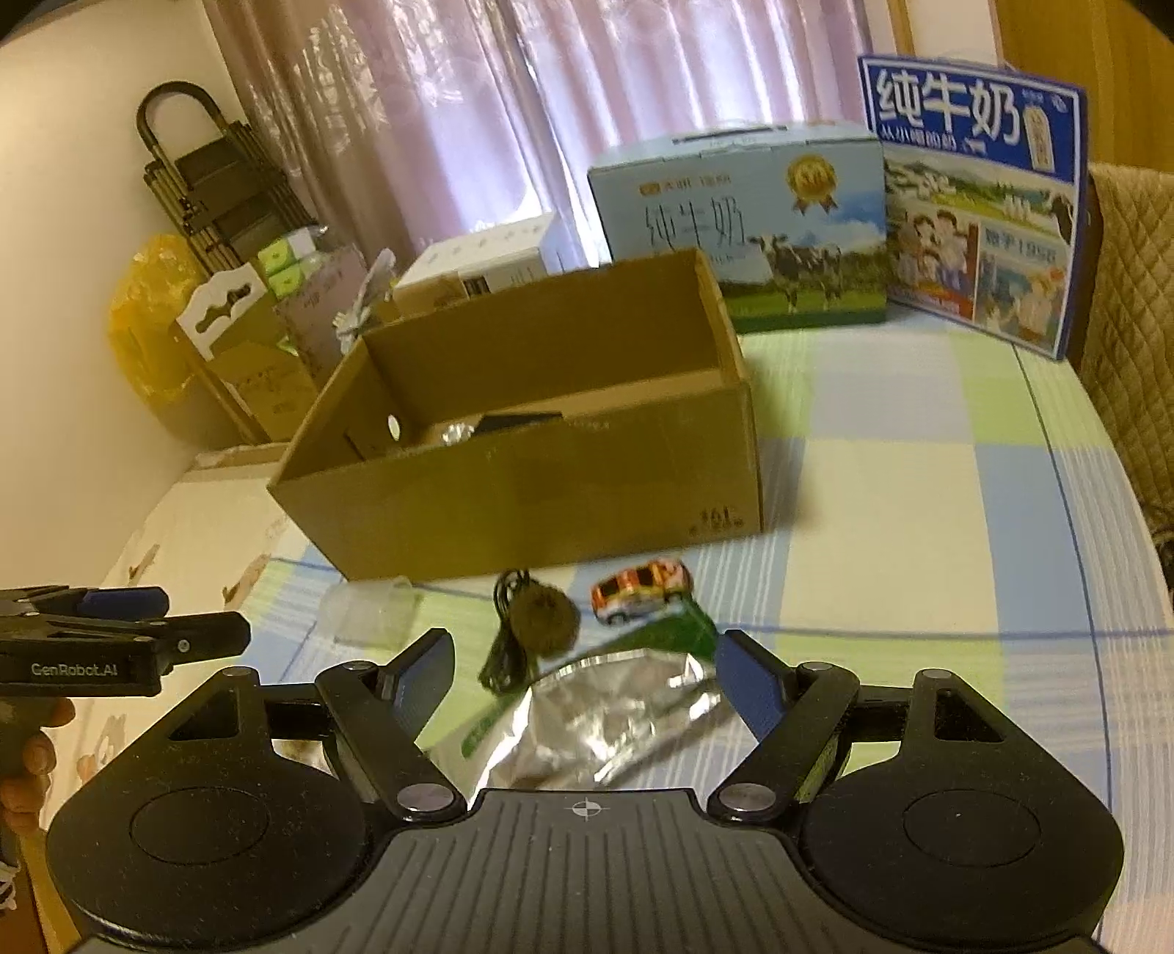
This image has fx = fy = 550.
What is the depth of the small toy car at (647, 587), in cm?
34.7
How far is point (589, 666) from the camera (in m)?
0.28
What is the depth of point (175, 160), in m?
1.11
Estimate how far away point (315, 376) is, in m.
1.11
